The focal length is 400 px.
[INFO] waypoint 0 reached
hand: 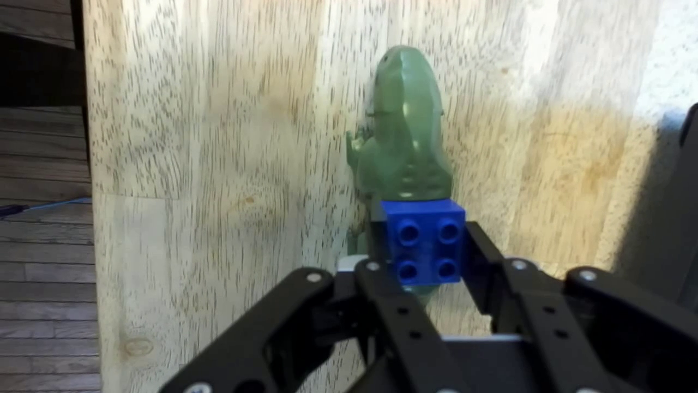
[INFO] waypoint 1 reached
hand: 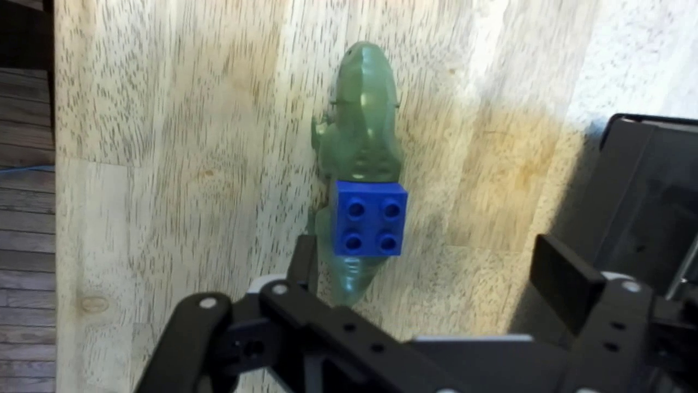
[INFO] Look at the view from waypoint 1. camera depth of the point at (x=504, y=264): 299mm
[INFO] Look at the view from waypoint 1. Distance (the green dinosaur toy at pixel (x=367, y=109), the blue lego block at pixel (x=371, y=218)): 53mm
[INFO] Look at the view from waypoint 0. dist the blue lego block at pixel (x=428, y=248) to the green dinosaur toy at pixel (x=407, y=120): 57mm
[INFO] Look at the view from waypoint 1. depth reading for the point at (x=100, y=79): 207mm
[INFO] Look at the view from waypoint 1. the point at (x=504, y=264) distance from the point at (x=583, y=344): 224mm
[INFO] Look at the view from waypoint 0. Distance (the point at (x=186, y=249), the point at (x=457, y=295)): 167mm
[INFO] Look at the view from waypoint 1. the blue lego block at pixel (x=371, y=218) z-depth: 197mm
